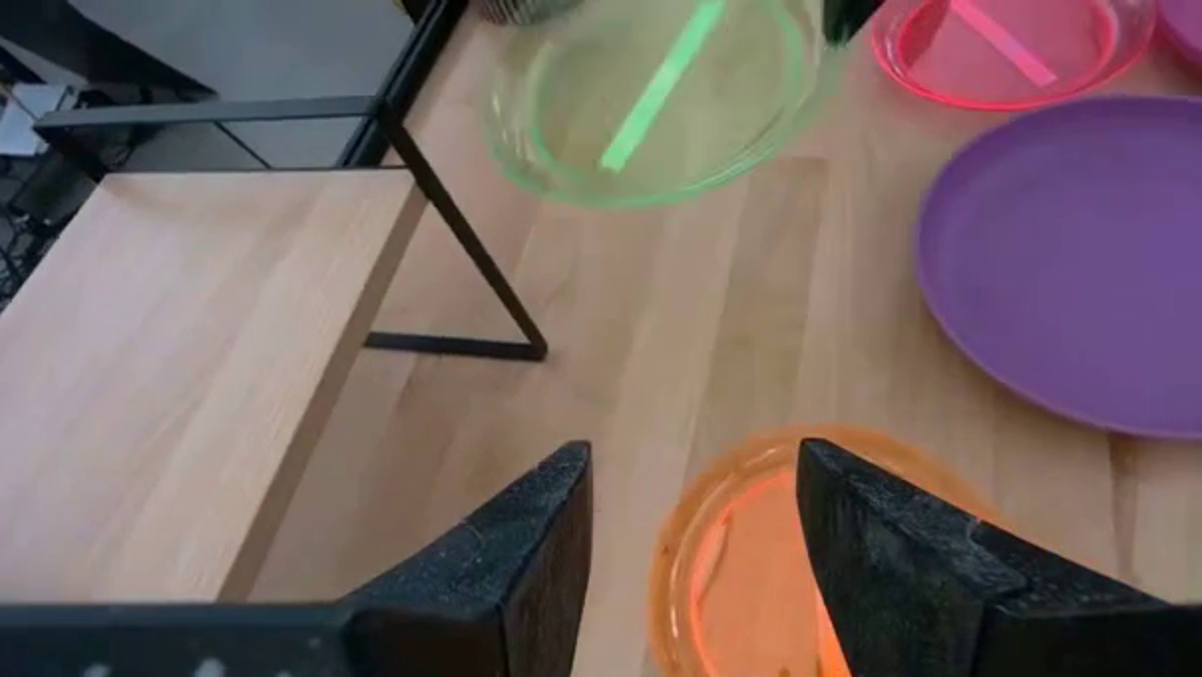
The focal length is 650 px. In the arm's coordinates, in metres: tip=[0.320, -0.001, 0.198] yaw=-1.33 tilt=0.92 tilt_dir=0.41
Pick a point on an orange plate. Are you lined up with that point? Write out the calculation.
Orange plate: at (745, 648)
Spot straight below the gripper: (765, 650)
Offset right in the picture ~ -0.009 m
Offset up in the picture ~ 0.001 m
Picture right, in the arm's axes = (cos(yaw), sin(yaw)) = (cos(-1.33), sin(-1.33)) = (0.238, -0.971)
Picture up, in the arm's axes = (-sin(yaw), cos(yaw)) = (0.971, 0.238)
Move = offset right * picture right + offset up * picture up = -0.009 * (0.238, -0.971) + 0.001 * (0.971, 0.238) = (-0.001, 0.009) m
New position = tip + move = (0.320, -0.001) + (-0.001, 0.009) = (0.319, 0.008) m
Distance to move = sqrt((-0.001)**2 + 0.009**2) = 0.009 m
Lined up (within 0.02 m)? 0.009 < 0.02, so yes
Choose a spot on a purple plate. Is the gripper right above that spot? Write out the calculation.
Purple plate: at (1095, 237)
Spot straight below the gripper: (765, 650)
Offset right in the picture ~ 0.189 m
Offset up in the picture ~ 0.188 m
Picture right, in the arm's axes = (cos(yaw), sin(yaw)) = (cos(-1.33), sin(-1.33)) = (0.238, -0.971)
Picture up, in the arm's axes = (-sin(yaw), cos(yaw)) = (0.971, 0.238)
Move = offset right * picture right + offset up * picture up = 0.189 * (0.238, -0.971) + 0.188 * (0.971, 0.238) = (0.228, -0.139) m
New position = tip + move = (0.320, -0.001) + (0.228, -0.139) = (0.548, -0.140) m
Distance to move = sqrt(0.228**2 + (-0.139)**2) = 0.267 m
Lined up (within 0.02 m)? 0.267 >= 0.02, so no
